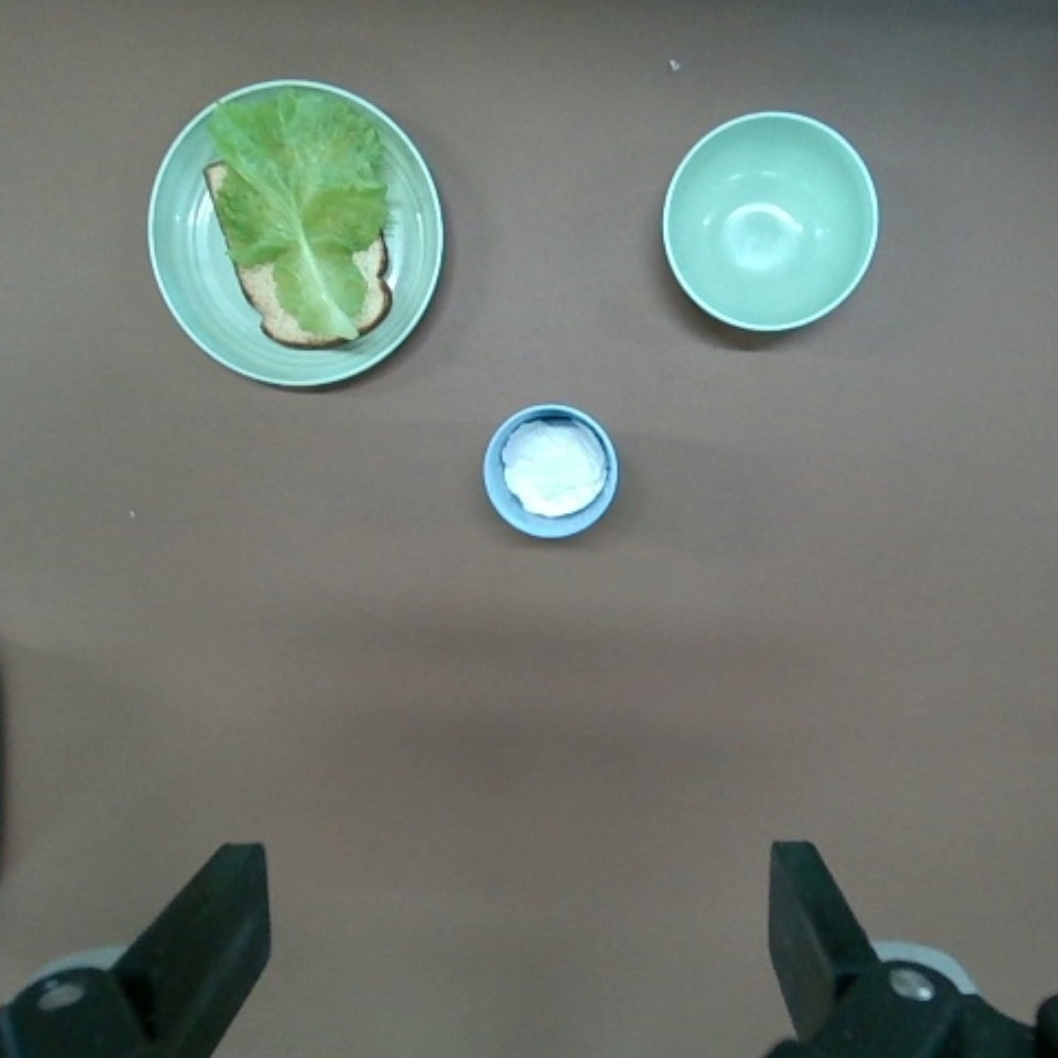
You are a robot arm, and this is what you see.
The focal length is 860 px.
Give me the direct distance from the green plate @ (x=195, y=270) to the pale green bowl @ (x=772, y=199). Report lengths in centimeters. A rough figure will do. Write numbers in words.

forty centimetres

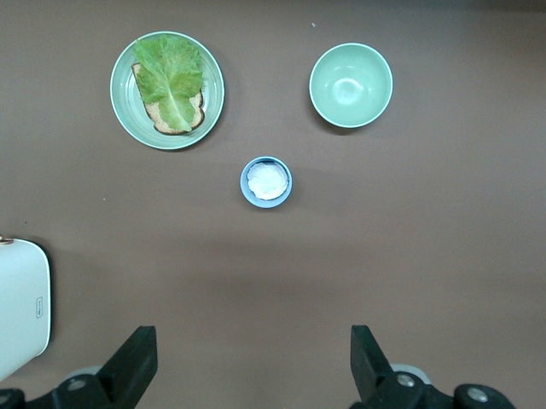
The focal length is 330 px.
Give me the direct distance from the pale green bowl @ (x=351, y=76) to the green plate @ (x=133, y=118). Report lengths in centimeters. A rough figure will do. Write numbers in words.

thirty-nine centimetres

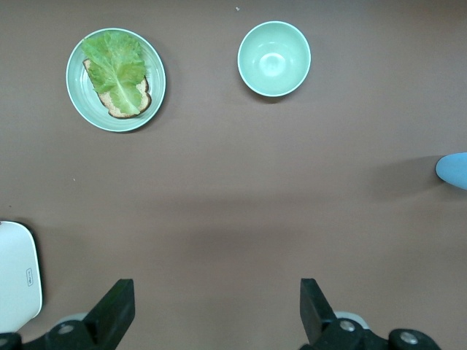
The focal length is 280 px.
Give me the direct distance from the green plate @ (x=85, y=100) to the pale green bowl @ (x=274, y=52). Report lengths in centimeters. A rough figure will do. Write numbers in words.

forty centimetres

